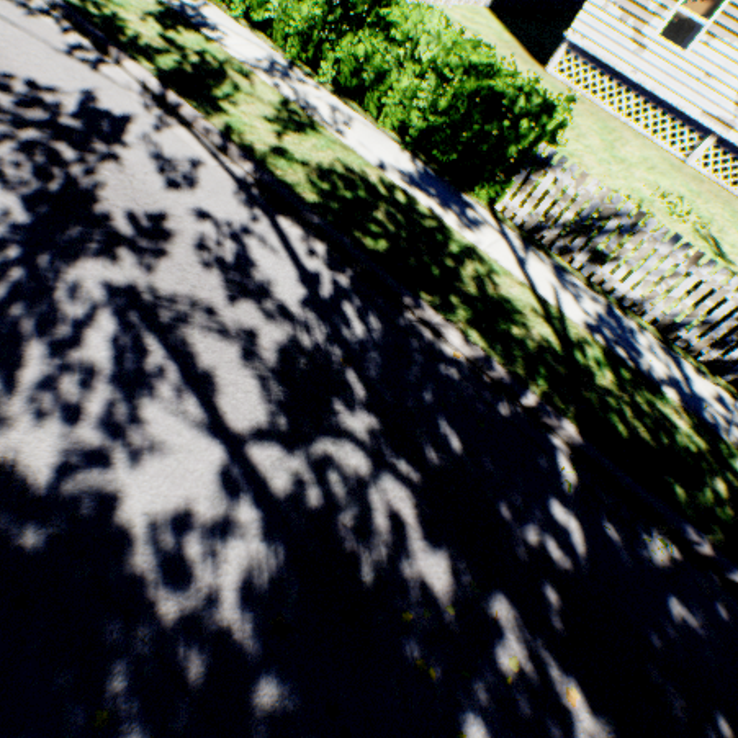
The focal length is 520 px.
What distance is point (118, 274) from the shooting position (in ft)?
16.0

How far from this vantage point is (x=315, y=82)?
30.4 ft

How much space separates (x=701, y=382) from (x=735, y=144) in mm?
10801

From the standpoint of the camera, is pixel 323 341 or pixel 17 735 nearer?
pixel 17 735

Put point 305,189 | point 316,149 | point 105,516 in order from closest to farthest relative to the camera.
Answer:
1. point 105,516
2. point 305,189
3. point 316,149

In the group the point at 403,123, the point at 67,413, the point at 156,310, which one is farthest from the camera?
the point at 403,123

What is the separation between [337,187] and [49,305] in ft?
14.1

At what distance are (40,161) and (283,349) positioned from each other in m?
3.45

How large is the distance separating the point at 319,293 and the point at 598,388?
3.66 m

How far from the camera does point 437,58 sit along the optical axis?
8213 mm

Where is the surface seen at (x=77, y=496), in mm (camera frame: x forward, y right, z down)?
(3516, -2051, 892)

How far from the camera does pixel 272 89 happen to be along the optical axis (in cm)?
843

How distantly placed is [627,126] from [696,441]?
12894 mm

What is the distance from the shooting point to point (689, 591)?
5.46 metres

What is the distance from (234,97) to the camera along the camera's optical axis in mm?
7757

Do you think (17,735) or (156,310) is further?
(156,310)

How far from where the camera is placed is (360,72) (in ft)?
29.2

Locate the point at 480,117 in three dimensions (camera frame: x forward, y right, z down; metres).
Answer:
(8.23, 1.69, -3.92)

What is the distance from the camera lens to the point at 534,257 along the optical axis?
27.4 ft

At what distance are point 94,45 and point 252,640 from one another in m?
8.35

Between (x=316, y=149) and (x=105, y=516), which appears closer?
(x=105, y=516)

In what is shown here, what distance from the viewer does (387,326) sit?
6.06 m

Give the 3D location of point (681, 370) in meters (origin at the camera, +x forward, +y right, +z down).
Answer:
(7.95, 4.42, 0.01)
